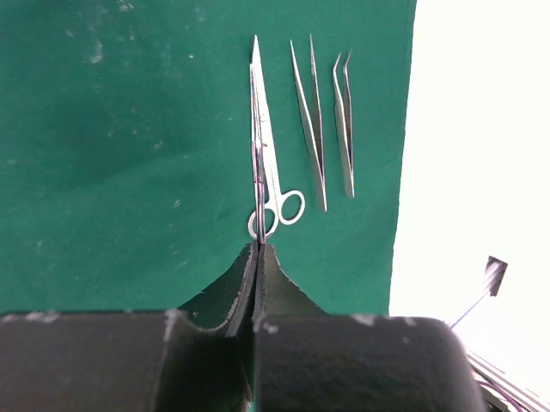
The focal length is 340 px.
Q1. distance from the spot at (540, 91) to the spot at (483, 186) (cm)? Just the number.
A1. 15.5

Q2. distance from the spot at (452, 233) to the spot at (528, 250) (cm)? Just the number.
A2. 30.2

Q3. distance from the spot at (533, 380) to the spot at (173, 62) (cm)? Just the number.
A3. 92.3

Q4. Work out how far the spot at (452, 233) is from the camera's viewpoint. [cm] Just the number.
A4. 46.9

Q5. So how far away from us is the spot at (528, 250) in this picture (cm)? Just the number.
A5. 64.3

Q6. the spot at (533, 380) or the spot at (540, 91) nearer to camera
A6. spot at (540, 91)

Q7. In this picture, how far from the camera is the spot at (483, 186) (cm)? Just the number.
A7. 47.2

